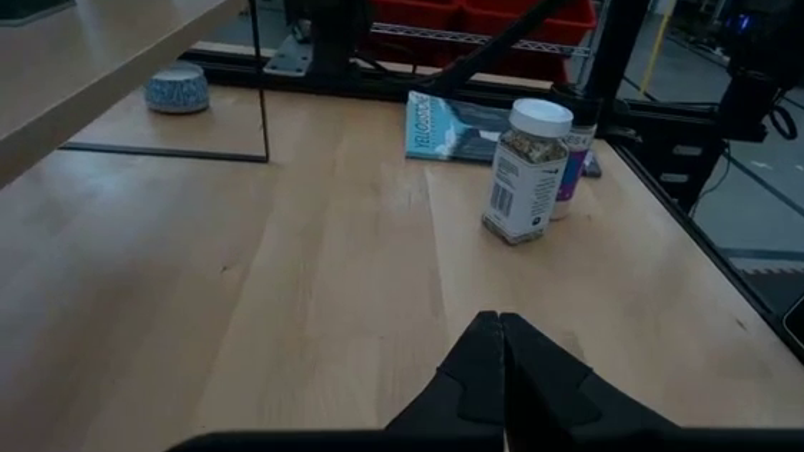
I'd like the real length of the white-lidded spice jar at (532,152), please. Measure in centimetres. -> 11
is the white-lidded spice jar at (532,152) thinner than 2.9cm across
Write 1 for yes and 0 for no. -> 0
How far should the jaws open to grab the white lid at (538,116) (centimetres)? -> 4
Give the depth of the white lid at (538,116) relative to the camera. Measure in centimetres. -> 33
